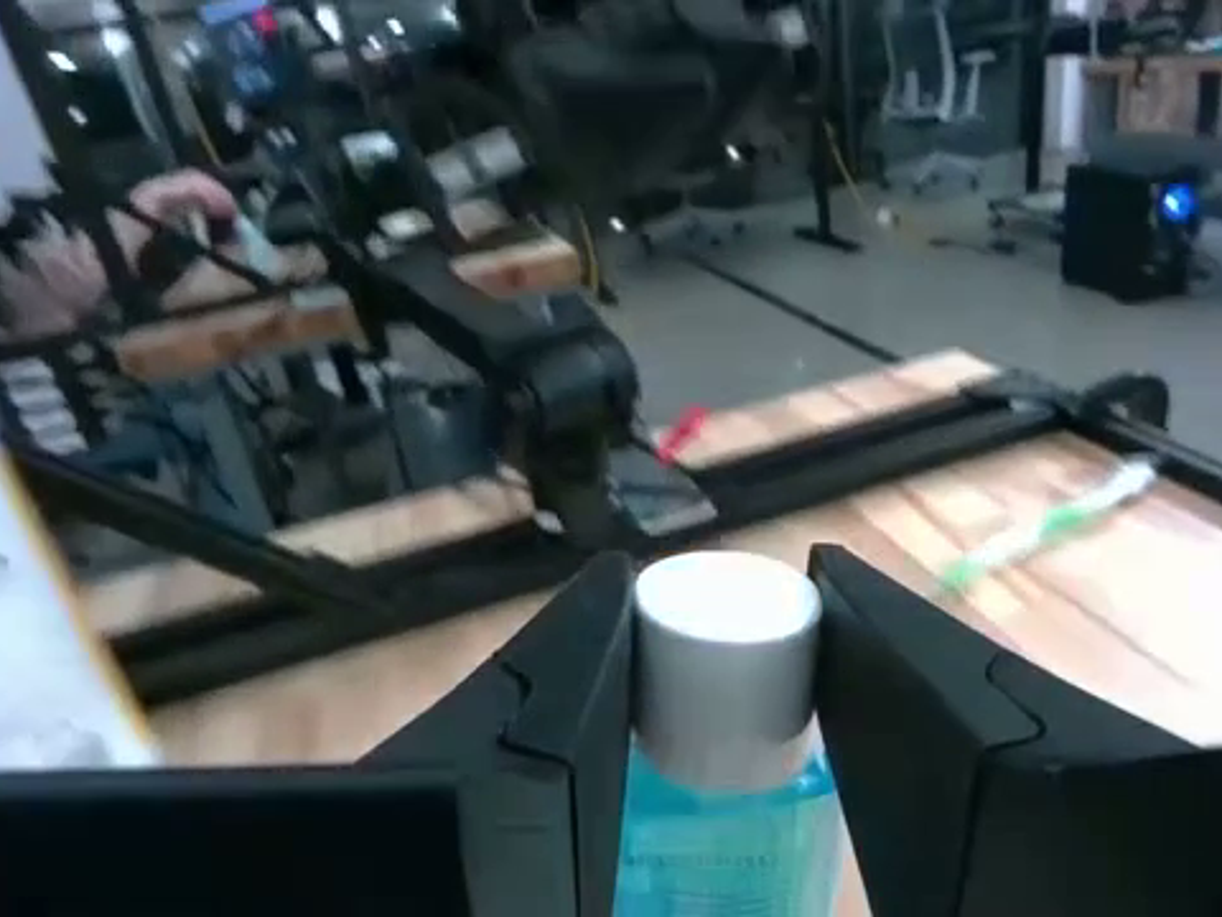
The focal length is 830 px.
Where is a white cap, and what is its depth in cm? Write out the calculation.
Pixel: (729, 607)
Edge pixels: (726, 554), (726, 788)
Apparent span = 788 − 554 = 234 px
Physical span ≈ 2.8 cm
Distance = focal length × physical span / apparent span = 830 × 2.8 / 234 = 9.9 cm
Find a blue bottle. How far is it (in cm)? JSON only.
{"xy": [729, 829], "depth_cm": 9.6}
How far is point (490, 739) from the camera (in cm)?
6.1
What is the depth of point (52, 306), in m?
1.490
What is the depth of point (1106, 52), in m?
3.392
